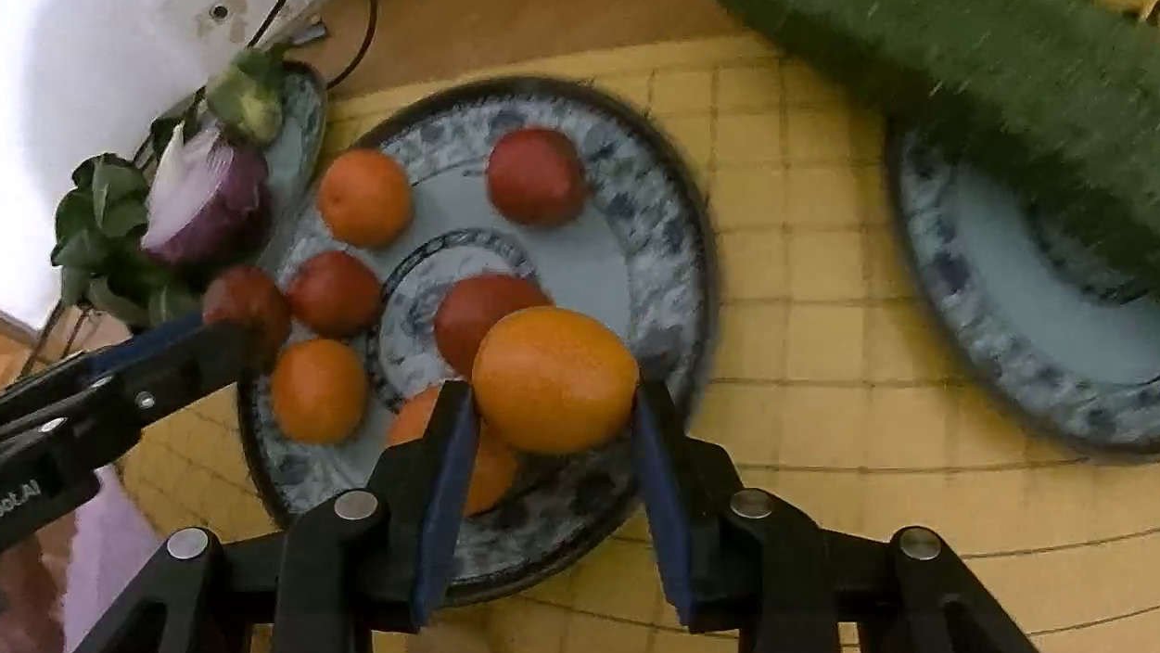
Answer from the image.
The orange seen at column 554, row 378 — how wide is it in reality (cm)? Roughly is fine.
My estimate is 3 cm.
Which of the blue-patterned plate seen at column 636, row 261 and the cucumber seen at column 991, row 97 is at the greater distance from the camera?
That would be the blue-patterned plate.
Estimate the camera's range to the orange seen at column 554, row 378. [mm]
108 mm from the camera.
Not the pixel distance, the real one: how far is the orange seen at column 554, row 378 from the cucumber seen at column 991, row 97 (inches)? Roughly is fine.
Roughly 5 in.
